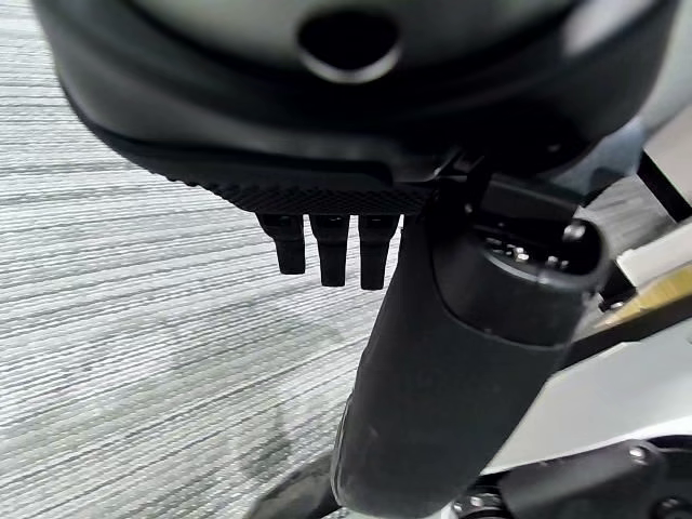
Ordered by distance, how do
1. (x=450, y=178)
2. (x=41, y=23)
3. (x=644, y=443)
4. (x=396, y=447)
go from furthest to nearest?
1. (x=644, y=443)
2. (x=396, y=447)
3. (x=450, y=178)
4. (x=41, y=23)

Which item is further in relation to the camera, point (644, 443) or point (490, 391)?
point (644, 443)

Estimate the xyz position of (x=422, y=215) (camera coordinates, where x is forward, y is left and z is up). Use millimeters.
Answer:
(69, -13, 12)

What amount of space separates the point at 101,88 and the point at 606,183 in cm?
8.3

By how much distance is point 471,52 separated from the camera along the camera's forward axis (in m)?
0.042

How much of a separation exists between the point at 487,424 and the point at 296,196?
68mm

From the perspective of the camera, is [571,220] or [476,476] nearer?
[571,220]

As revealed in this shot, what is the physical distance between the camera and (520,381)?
0.066m

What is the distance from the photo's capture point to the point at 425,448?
83mm

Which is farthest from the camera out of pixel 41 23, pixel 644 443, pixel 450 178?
pixel 644 443

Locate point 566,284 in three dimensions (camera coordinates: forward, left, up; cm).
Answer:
(5.4, -3.4, -0.2)

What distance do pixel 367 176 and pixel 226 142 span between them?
0.025m

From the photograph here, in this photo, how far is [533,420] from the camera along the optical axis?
0.449 ft

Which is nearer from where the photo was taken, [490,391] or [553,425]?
[490,391]

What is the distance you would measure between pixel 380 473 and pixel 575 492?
0.094m

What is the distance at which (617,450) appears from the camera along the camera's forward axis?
0.129m

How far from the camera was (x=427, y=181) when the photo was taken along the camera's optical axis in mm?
66

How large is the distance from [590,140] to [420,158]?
2.7cm

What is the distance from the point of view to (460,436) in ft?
0.255

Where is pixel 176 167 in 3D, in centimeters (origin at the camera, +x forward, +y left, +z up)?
(5.8, 3.3, 1.9)

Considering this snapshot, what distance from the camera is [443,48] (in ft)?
0.137

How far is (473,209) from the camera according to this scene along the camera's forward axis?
0.202 feet
